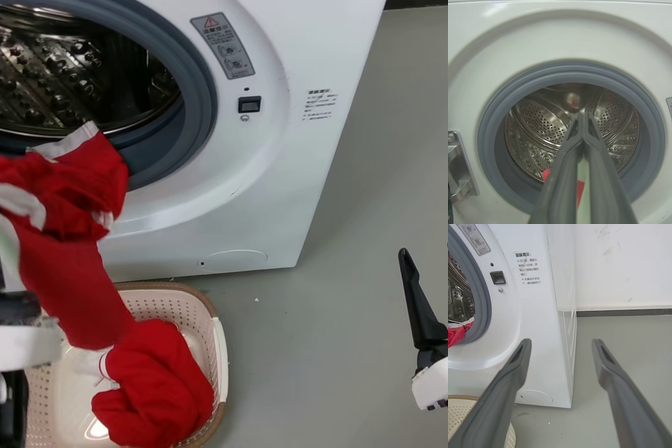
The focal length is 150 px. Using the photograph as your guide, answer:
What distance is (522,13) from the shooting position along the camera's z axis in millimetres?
192

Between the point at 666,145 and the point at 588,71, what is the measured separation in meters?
0.20

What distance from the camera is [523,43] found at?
218 mm

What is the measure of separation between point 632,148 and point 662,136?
0.10 metres

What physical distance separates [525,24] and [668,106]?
0.820 ft

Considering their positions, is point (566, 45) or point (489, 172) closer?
point (566, 45)

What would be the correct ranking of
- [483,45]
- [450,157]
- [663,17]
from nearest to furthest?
[663,17]
[483,45]
[450,157]

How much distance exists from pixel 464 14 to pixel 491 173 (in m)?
0.25

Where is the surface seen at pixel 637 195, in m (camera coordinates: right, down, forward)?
(0.159, 0.172, 0.294)

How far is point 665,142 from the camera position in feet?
0.83

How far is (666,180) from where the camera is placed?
281 mm

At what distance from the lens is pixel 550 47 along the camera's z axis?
0.22 m

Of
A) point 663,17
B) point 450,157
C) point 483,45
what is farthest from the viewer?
point 450,157

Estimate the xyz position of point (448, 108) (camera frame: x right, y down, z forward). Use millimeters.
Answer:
(-170, -6, 264)

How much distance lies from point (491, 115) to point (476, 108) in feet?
0.08

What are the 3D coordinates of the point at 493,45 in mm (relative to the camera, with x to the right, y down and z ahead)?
(-90, -91, 223)

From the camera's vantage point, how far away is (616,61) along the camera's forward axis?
0.21 m

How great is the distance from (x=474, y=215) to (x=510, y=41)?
13.67 inches

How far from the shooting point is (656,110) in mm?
231

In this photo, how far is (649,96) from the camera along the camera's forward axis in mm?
228

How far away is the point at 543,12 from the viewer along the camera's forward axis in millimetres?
190

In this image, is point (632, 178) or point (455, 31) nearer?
point (455, 31)

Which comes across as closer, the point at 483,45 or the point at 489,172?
the point at 483,45
